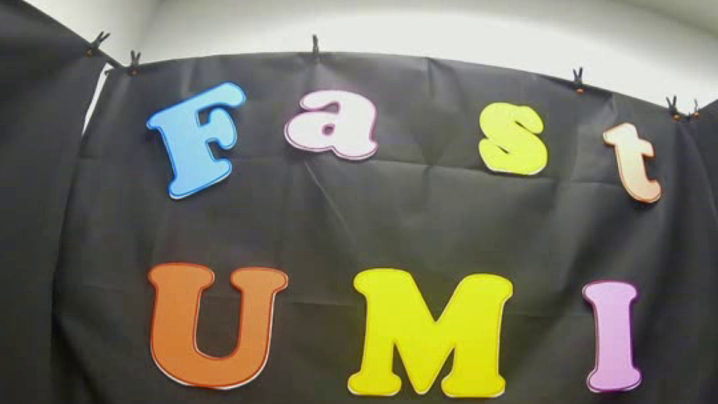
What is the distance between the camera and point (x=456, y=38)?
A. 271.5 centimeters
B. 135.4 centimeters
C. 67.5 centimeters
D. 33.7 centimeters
B

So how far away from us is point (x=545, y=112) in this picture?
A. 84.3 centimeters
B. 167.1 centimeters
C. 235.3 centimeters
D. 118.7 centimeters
D

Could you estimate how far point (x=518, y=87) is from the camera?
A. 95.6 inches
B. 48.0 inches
B

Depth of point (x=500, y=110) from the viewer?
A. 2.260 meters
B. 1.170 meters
B

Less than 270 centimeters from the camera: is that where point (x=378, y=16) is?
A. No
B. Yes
B

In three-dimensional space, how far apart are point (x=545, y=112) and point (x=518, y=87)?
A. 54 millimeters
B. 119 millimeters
B

